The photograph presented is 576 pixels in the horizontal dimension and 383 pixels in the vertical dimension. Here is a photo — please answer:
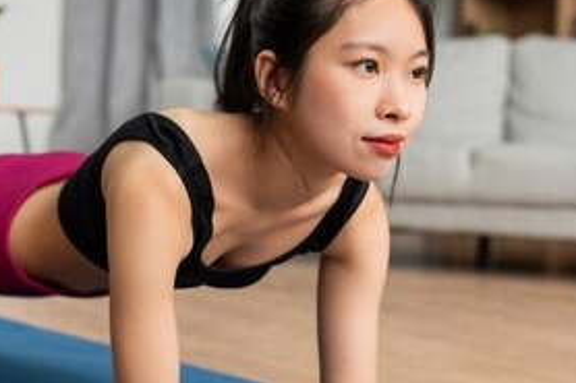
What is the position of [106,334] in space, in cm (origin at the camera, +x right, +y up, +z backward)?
(-32, -26, -215)

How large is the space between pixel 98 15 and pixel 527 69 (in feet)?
5.94

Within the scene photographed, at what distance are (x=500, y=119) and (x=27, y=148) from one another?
69.3 inches

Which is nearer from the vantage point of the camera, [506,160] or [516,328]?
[516,328]

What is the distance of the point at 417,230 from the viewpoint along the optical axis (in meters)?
3.84

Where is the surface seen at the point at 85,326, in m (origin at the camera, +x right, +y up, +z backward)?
(-0.38, -0.25, -2.24)

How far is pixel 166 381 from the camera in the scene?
1.11 metres

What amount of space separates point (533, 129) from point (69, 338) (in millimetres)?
2444

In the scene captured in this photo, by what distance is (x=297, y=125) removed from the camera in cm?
116

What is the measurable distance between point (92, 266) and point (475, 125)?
2.87 m

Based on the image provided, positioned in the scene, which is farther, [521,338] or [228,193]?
[521,338]

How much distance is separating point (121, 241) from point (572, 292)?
91.9 inches

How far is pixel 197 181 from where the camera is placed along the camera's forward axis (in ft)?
3.91

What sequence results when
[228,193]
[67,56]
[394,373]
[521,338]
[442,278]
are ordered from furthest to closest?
[67,56] > [442,278] > [521,338] > [394,373] > [228,193]

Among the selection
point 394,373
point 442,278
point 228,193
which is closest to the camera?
point 228,193

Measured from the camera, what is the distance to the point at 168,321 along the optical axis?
1.12 m

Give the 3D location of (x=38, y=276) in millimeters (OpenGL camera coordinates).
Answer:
(-304, -104, -1463)

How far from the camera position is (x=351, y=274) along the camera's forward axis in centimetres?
134

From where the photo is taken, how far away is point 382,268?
4.46 feet

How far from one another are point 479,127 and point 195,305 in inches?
69.0

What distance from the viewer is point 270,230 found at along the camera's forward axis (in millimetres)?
1321

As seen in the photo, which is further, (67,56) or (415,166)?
(67,56)

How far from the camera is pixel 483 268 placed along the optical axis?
3864 mm
